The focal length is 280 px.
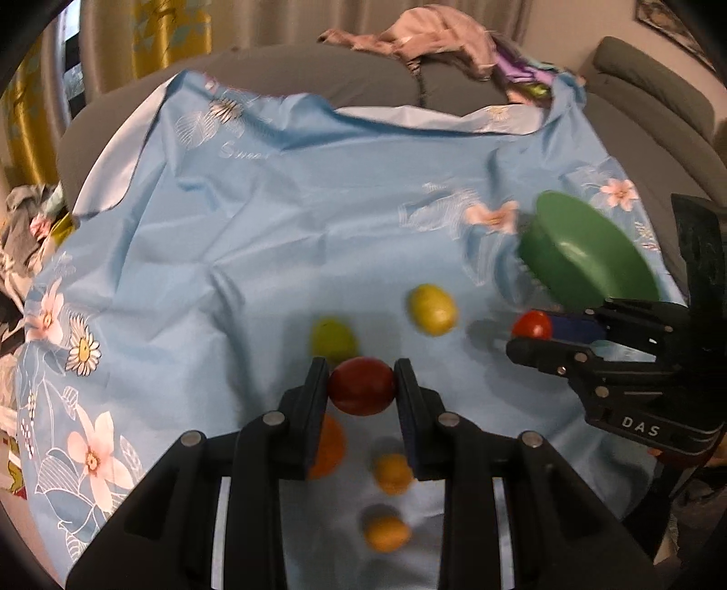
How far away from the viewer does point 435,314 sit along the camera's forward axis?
212 mm

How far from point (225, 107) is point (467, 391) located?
1.692 ft

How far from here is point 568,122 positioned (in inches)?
19.80

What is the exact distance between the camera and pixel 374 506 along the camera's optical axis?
0.463 ft

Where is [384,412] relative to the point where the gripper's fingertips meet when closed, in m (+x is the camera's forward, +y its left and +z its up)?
(0.055, -0.014, -0.047)

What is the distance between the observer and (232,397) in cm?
15.2

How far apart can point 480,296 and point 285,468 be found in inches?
9.47

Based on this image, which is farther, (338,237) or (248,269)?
(338,237)

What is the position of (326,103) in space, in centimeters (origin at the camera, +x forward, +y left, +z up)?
(38.9, 6.6, 32.9)

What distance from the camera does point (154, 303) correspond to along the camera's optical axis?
0.638 feet

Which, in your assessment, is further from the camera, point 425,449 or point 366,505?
point 366,505

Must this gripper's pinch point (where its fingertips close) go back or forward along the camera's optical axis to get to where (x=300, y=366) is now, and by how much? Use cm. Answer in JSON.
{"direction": "forward", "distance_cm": 7.1}

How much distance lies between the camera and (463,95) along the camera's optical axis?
485mm

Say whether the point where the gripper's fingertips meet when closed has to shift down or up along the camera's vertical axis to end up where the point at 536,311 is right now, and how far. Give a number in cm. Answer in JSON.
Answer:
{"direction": "up", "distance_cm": 2.6}

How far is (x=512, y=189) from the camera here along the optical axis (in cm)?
41.6

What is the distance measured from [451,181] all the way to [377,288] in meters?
0.244

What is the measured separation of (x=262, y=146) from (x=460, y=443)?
500 mm

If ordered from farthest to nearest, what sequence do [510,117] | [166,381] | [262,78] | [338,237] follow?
1. [510,117]
2. [262,78]
3. [338,237]
4. [166,381]

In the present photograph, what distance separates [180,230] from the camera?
10.75 inches

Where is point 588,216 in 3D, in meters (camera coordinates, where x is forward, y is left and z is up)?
(0.285, -0.314, 0.113)

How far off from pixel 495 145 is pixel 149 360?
0.685 m

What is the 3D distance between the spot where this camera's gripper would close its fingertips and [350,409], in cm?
2.7

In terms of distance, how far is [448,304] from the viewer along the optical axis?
0.704ft

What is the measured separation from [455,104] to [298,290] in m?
0.559

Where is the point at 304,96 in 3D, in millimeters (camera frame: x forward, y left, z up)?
(359, 97, 326)

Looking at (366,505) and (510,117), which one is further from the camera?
(510,117)

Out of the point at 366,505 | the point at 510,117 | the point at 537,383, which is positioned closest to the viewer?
the point at 366,505
